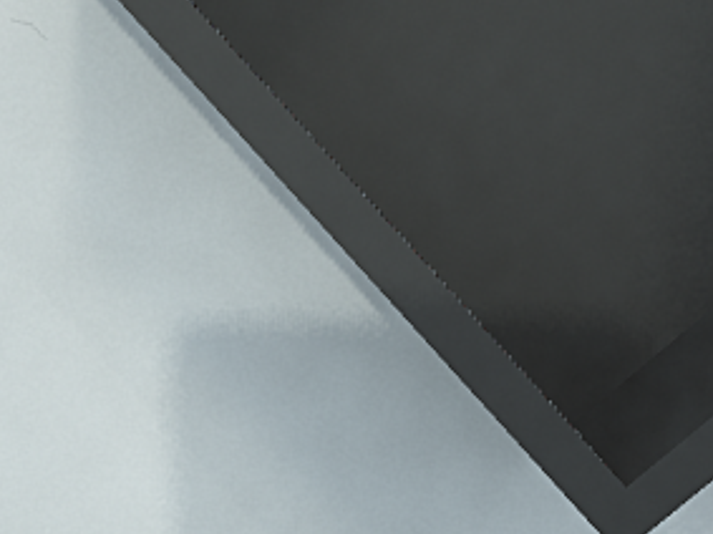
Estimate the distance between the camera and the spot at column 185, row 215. 18.0 cm.
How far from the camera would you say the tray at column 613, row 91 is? 17.7 cm.
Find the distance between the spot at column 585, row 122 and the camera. 17.8 cm.
